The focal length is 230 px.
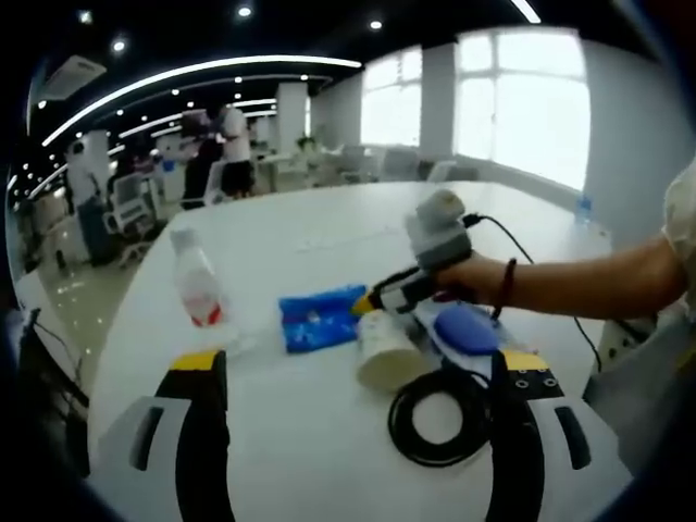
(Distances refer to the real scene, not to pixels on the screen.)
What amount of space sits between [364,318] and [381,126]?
419.5 centimetres

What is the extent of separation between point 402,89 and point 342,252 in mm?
3708

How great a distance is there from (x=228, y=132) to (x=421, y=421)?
259.9cm

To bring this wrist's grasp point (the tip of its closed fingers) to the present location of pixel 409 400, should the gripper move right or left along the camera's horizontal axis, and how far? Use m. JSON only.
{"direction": "right", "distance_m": 0.057}

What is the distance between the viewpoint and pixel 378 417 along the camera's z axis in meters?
0.195

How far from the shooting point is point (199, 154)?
5.517 ft

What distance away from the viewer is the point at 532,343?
0.866 ft

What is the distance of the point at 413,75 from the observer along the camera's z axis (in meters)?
2.680

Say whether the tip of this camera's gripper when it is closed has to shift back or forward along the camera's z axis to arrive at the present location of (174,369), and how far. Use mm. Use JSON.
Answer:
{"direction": "back", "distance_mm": 58}

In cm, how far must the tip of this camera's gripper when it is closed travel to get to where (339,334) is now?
17.7

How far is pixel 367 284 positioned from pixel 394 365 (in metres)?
0.206

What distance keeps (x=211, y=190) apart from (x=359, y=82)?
3.855m

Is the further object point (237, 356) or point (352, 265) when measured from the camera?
point (352, 265)

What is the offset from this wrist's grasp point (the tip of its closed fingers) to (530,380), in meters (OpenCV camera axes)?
(0.075, 0.002, -0.058)

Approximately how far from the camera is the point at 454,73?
2061 mm

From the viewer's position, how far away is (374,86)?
3.509 meters

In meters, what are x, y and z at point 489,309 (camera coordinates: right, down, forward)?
(0.223, 0.091, 0.336)

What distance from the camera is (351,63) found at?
10.781 feet

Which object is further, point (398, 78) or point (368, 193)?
point (398, 78)

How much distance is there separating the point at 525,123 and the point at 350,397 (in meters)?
2.677

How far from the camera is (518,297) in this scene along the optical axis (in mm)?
199

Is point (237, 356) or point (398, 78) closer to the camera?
point (237, 356)

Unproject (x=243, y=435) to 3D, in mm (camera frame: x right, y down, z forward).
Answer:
(-116, 182, 158)

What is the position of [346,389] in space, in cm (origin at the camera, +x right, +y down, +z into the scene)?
(-1.2, 15.0, 22.6)

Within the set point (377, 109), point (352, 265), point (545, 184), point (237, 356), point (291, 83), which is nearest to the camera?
point (237, 356)

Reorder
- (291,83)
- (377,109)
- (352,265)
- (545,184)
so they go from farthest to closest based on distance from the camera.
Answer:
(291,83) → (377,109) → (545,184) → (352,265)

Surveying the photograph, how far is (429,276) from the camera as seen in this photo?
25.0 centimetres
